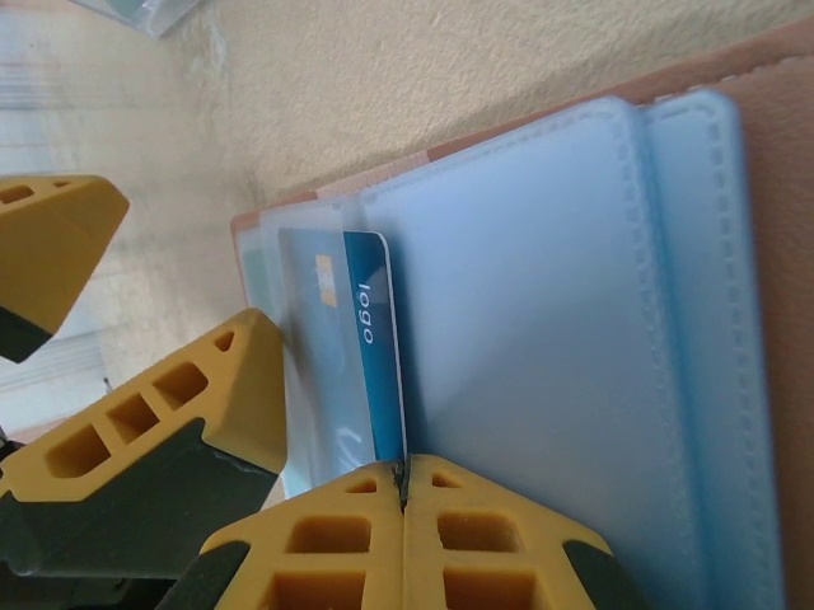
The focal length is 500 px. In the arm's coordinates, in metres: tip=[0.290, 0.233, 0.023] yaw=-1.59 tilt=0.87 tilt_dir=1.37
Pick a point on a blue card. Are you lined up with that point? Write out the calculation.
Blue card: pixel (375, 357)
Spot straight below the gripper: (462, 451)
Error right in the image ≈ -0.011 m
Error up in the image ≈ 0.021 m
Image right, in the arm's axes = (cos(yaw), sin(yaw)) = (cos(-1.59), sin(-1.59)) = (-0.019, -1.000)
Image up, in the arm's axes = (-sin(yaw), cos(yaw)) = (1.000, -0.019)
Move = error right × image right + error up × image up = -0.011 × (-0.019, -1.000) + 0.021 × (1.000, -0.019) = (0.021, 0.011) m
New position = tip + move = (0.290, 0.233) + (0.021, 0.011) = (0.311, 0.244) m
Length of the move = √(0.021² + 0.011²) = 0.024 m
Lined up (within 0.02 m)? 0.024 ≥ 0.02, so no
